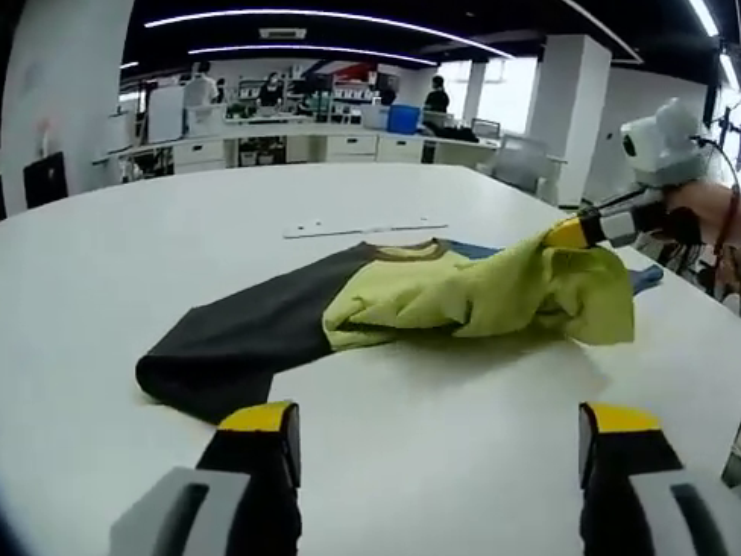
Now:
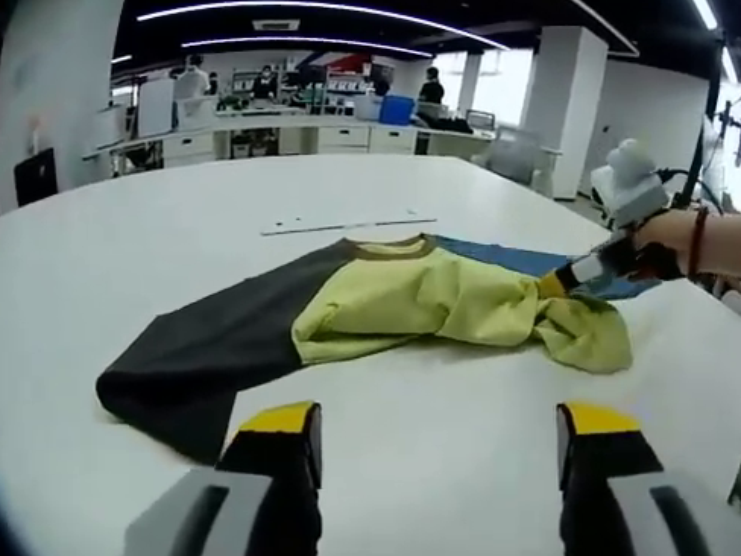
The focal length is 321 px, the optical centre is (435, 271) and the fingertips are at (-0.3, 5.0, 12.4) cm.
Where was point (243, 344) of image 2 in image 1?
[276, 332]
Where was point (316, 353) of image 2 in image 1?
[344, 340]
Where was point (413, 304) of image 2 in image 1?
[430, 301]
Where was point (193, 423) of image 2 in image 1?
[232, 402]
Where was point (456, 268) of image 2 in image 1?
[468, 269]
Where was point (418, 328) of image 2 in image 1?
[437, 322]
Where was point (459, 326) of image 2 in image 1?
[475, 321]
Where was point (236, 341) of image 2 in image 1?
[269, 329]
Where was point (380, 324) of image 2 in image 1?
[401, 317]
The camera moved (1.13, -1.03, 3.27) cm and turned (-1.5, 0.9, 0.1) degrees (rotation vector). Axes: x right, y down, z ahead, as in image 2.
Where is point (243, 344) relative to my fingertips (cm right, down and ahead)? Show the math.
Match in image 1: (276, 332)
Lens distortion: too large to triangulate
Depth by eye ≈ 22.6 cm
Right of the camera ≈ -15.9 cm
Down from the camera ≈ 6.0 cm
Offset = (right, down, depth) - fingertips = (-15.9, 6.0, 22.6) - (-0.3, 5.0, 12.4) = (-15.6, 1.0, 10.2) cm
Between the fingers? no
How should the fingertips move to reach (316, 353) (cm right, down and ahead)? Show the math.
Match in image 1: (344, 340)
Lens distortion: too large to triangulate
Depth by eye ≈ 23.7 cm
Right of the camera ≈ -9.5 cm
Down from the camera ≈ 6.5 cm
Offset = (right, down, depth) - fingertips = (-9.5, 6.5, 23.7) - (-0.3, 5.0, 12.4) = (-9.2, 1.5, 11.3) cm
Between the fingers? no
